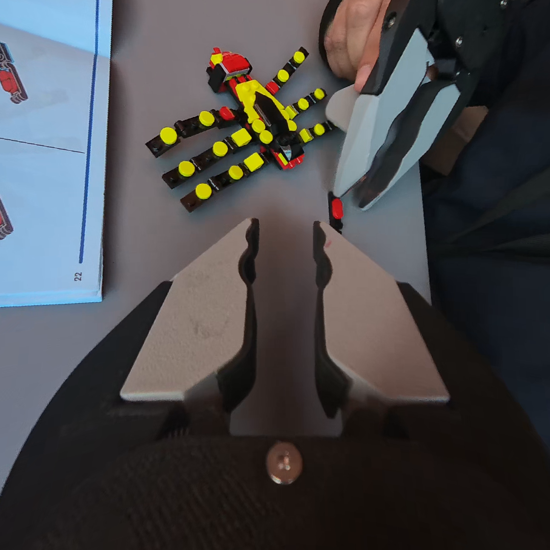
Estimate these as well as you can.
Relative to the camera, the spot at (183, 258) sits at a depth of 16.1 centimetres.
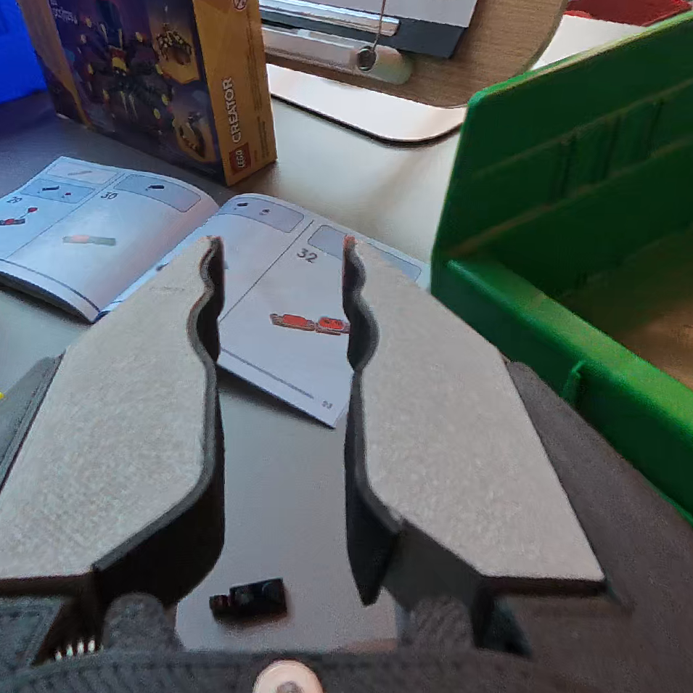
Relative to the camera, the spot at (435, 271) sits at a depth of 21.2 centimetres.
